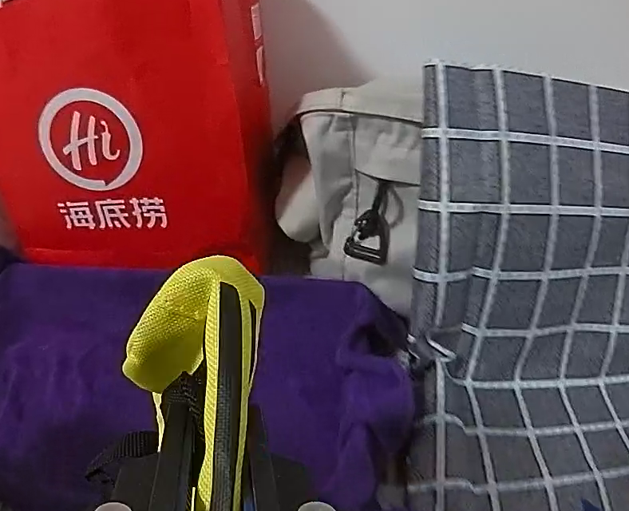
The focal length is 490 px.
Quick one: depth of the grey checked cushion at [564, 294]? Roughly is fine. That's 31 cm.
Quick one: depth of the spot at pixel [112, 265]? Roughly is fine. That's 40 cm.
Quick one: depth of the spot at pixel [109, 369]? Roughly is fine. That's 35 cm.
